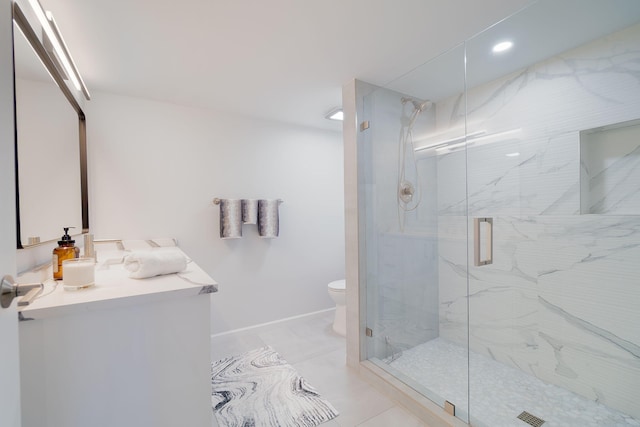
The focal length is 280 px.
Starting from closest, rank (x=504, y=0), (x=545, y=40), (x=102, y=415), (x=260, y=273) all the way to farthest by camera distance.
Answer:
(x=102, y=415)
(x=504, y=0)
(x=545, y=40)
(x=260, y=273)

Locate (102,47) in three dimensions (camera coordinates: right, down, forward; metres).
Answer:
(-1.25, -0.96, 1.61)

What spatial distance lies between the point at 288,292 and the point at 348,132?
1.76 m

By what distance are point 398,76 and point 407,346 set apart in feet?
6.75

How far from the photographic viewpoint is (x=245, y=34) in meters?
1.53

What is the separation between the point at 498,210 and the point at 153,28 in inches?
96.6

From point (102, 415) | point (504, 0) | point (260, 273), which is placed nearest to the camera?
point (102, 415)

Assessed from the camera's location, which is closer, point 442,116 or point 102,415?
point 102,415

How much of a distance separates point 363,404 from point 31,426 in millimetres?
1538

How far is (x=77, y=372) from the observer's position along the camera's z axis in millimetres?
957

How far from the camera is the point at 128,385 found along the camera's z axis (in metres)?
1.03

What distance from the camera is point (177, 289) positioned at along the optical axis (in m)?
1.09

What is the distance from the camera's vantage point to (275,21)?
1.44 meters

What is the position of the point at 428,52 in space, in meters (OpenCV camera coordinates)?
(0.69, -1.02, 1.77)

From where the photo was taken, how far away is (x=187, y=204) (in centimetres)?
248

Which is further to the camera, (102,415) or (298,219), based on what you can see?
(298,219)

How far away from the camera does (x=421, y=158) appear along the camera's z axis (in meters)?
2.18

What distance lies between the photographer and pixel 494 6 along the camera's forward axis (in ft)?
4.49

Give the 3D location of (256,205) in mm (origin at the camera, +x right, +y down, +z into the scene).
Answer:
(-609, -77, 2686)

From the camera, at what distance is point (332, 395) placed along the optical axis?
1810 mm

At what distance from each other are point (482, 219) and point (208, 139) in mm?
2307

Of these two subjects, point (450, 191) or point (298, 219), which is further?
point (298, 219)

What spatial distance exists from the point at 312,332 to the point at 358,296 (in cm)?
90
